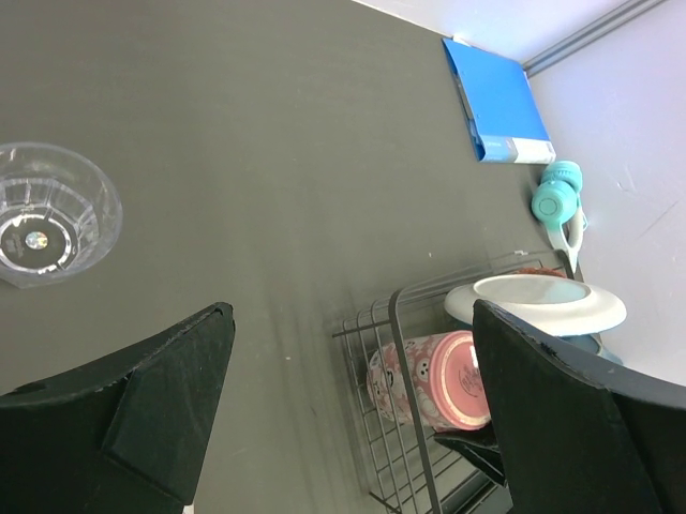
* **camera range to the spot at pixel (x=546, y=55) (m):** 0.955
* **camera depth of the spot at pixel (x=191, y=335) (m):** 0.112
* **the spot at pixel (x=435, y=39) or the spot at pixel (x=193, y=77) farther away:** spot at pixel (x=435, y=39)
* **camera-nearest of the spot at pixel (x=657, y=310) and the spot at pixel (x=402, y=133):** spot at pixel (x=402, y=133)
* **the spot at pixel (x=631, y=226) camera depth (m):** 0.894
